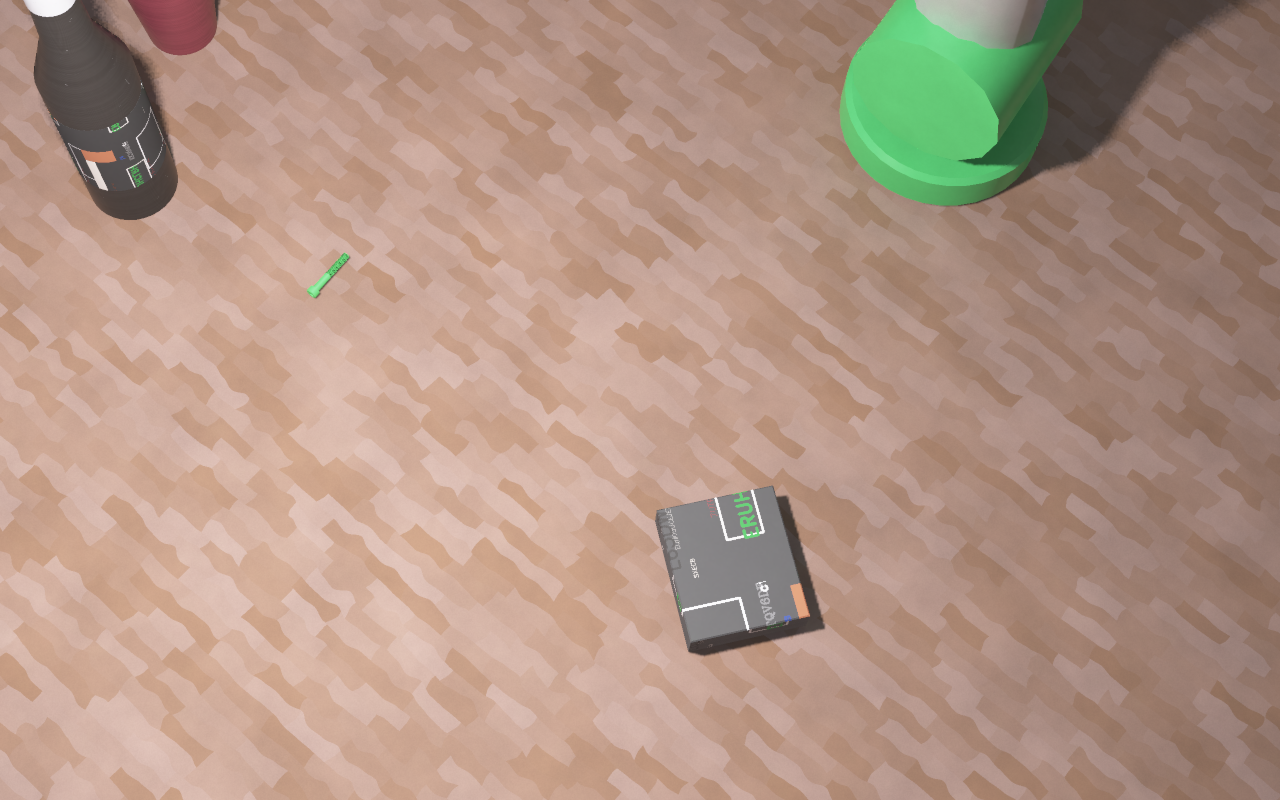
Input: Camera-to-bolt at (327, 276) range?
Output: 118.5 cm
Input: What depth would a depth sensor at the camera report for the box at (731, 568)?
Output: 109.9 cm
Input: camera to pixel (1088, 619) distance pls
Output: 112.0 cm
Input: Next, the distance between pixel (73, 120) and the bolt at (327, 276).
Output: 19.2 cm
